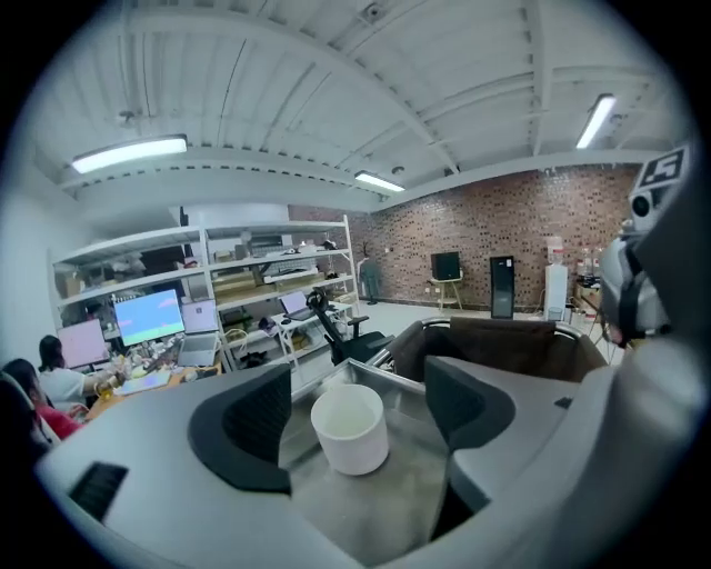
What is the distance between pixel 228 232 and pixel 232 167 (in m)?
1.111

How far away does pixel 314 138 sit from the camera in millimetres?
1707

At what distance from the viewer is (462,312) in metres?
2.930

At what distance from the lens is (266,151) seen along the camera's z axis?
1.729 metres

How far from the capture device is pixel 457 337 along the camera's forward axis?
0.431 m

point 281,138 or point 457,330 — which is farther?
point 281,138

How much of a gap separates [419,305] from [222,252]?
12.661 feet

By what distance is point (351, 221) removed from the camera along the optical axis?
16.025 feet

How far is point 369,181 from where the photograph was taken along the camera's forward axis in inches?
94.11

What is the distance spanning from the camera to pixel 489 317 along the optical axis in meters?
2.486

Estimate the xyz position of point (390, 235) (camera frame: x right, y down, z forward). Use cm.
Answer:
(84.1, -122.3, 406.0)

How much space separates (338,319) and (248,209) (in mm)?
3875

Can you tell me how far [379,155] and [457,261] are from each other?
7.368 ft

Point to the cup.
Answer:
(350,427)

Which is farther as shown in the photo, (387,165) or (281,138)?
(387,165)

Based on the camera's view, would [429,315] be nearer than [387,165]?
No

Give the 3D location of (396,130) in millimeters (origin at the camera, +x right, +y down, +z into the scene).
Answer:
(506, -1990, 1689)

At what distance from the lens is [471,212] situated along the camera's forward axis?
2.643 meters
